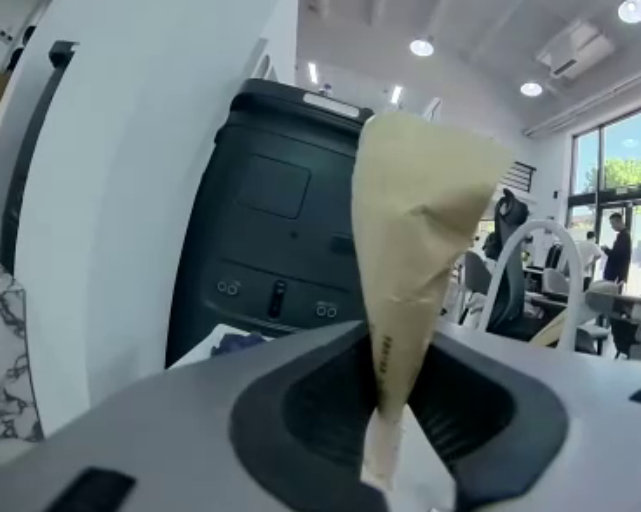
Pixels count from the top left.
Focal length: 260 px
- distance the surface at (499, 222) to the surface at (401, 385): 124 cm.
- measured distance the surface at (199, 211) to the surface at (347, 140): 39 cm.
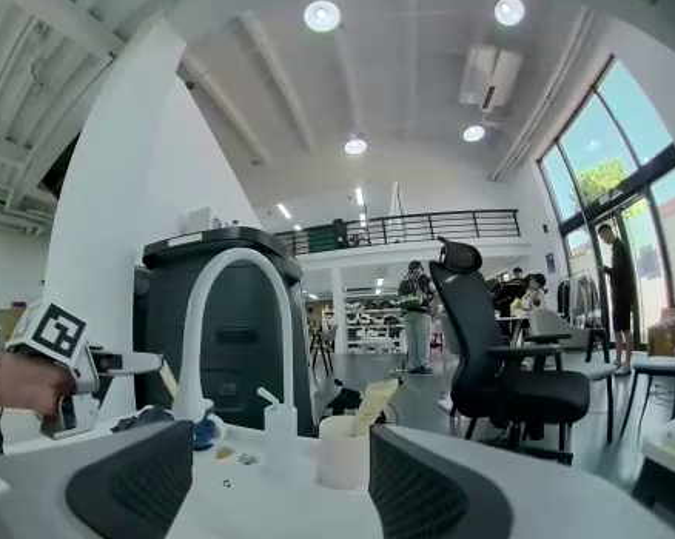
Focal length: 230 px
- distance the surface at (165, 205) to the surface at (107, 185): 130 cm.
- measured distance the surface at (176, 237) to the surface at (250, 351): 41 cm.
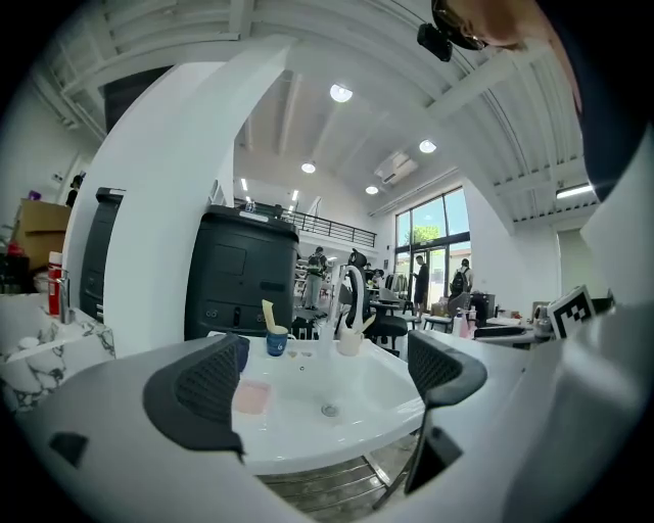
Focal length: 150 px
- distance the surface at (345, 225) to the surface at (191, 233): 614 cm.
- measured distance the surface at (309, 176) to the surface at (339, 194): 146 cm.
